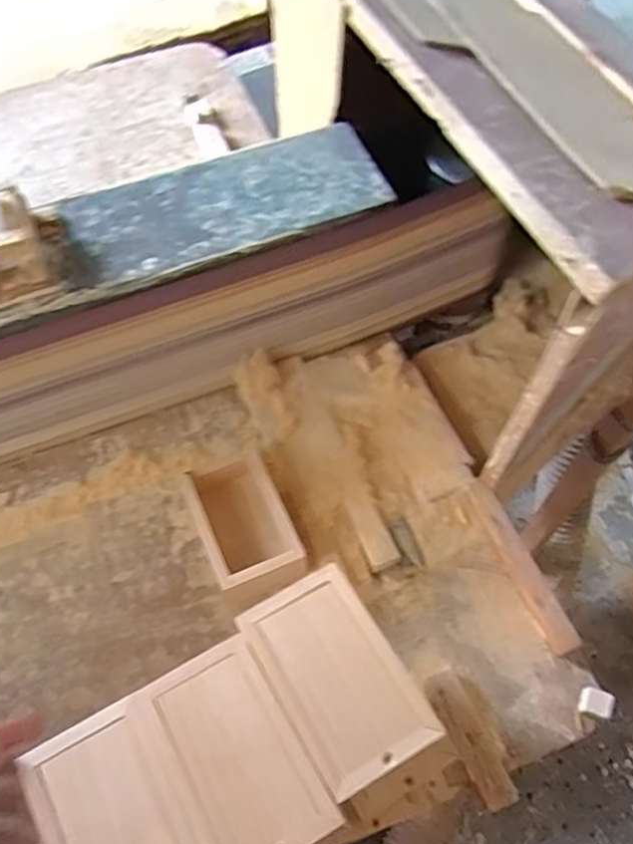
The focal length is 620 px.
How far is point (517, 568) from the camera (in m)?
0.558
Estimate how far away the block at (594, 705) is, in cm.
51.2
